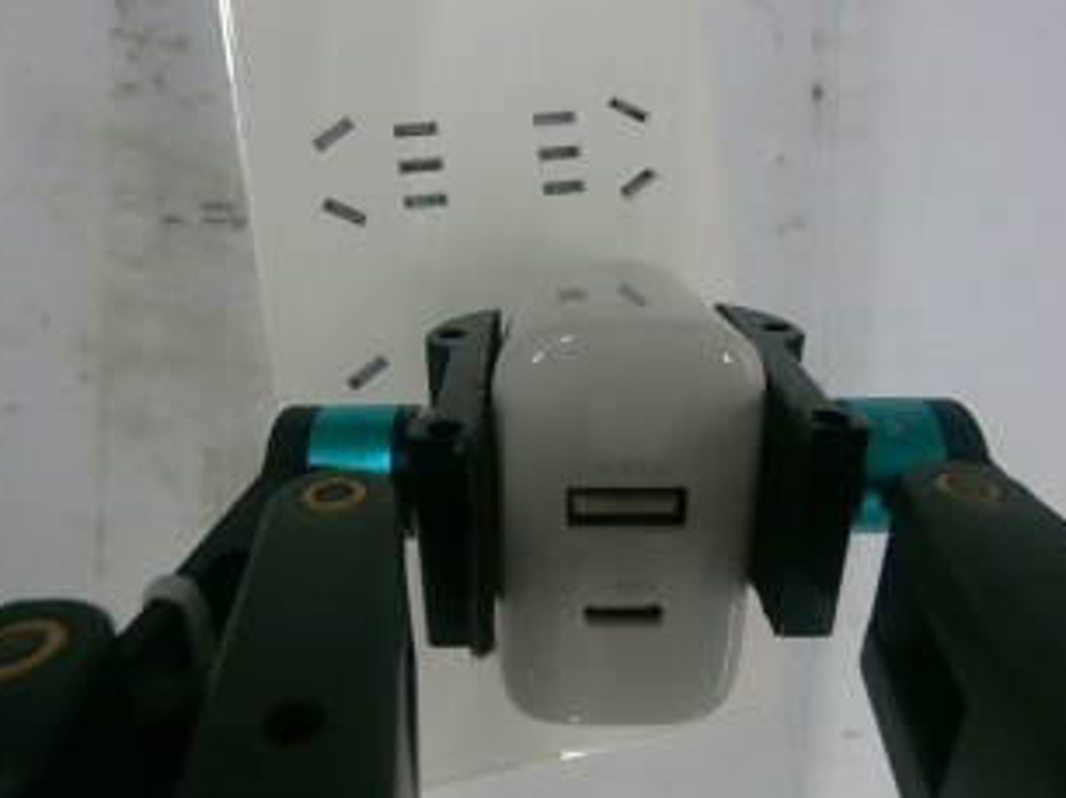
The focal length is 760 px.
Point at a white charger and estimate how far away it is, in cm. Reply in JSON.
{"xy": [625, 392], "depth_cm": 8.7}
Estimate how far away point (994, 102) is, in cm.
18.8
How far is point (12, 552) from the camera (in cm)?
15.1
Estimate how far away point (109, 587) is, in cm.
15.4
